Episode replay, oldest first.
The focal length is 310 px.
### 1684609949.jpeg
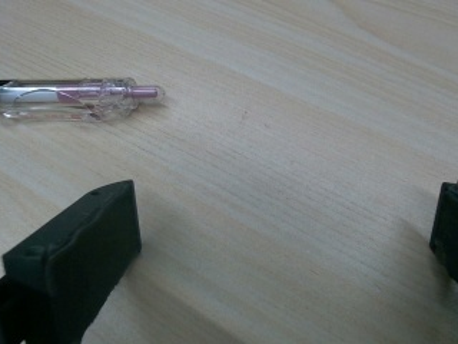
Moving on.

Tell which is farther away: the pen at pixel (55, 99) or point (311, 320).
The pen at pixel (55, 99) is further.
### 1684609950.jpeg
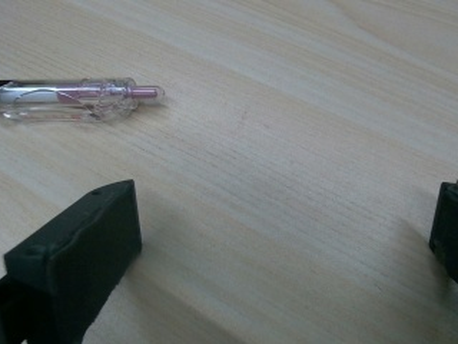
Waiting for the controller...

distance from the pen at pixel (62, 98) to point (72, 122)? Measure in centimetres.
That's roughly 0.9 cm.
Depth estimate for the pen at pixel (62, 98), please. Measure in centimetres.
Around 12.0 cm.
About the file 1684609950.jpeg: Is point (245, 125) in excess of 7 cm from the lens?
yes
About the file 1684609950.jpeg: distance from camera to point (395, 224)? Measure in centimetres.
Depth: 9.7 cm.
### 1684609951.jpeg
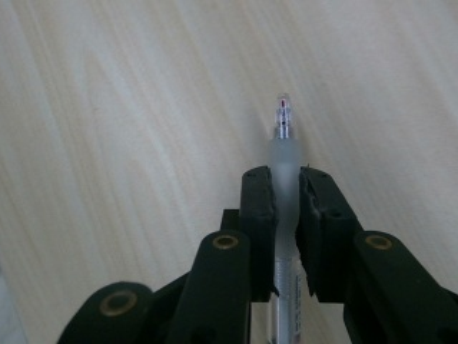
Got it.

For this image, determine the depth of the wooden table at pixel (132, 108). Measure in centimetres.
The camera is 13.2 cm from the wooden table at pixel (132, 108).
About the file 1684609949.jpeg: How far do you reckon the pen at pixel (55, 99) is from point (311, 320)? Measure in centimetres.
About 11.6 cm.
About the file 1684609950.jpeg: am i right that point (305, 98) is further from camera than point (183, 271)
yes
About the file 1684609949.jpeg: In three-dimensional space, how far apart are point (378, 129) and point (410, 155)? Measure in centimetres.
About 1.5 cm, straight-line.
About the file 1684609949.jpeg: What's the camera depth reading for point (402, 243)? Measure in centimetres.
It's roughly 9.4 cm from the lens.
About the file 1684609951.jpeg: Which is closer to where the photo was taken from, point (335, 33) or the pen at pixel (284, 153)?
The pen at pixel (284, 153) is nearer.
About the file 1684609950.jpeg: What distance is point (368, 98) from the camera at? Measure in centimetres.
Close to 12.0 cm.
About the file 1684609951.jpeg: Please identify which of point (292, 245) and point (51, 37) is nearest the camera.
point (292, 245)
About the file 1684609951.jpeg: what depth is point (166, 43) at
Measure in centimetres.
The camera is 13.4 cm from point (166, 43).
